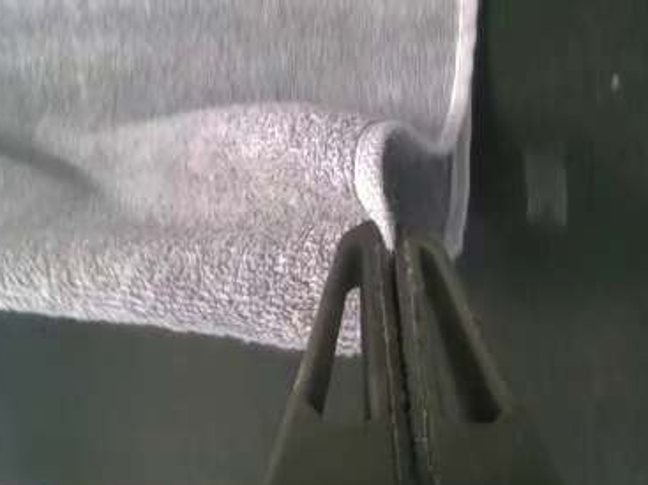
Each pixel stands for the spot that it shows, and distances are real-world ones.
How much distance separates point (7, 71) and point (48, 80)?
2.4 centimetres

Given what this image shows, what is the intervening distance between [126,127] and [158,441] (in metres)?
0.180

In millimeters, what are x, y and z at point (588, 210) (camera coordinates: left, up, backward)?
(-95, 11, -202)

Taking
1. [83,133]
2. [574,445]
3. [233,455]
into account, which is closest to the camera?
[574,445]

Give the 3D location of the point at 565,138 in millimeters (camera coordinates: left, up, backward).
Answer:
(-84, 36, -199)

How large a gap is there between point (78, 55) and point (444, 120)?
16.8cm

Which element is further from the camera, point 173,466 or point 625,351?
point 173,466

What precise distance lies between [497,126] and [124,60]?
0.159 metres

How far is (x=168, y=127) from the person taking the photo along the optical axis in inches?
9.13

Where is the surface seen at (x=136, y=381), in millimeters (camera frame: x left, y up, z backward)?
(103, -77, -315)

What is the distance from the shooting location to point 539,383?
22.7 cm

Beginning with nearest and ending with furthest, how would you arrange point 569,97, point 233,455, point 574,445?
point 569,97 → point 574,445 → point 233,455

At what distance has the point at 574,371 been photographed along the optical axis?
220 mm

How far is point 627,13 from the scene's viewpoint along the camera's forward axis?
7.15 inches

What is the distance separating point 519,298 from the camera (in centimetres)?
22.1

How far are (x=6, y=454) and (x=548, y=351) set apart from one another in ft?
1.180

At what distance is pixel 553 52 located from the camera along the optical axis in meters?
0.193

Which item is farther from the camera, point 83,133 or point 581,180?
point 83,133

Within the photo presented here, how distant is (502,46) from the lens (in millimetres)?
198

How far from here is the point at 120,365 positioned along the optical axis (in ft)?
1.039

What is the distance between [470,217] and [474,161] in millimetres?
21

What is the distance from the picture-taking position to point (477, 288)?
226 millimetres

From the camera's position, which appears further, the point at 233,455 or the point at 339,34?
the point at 233,455
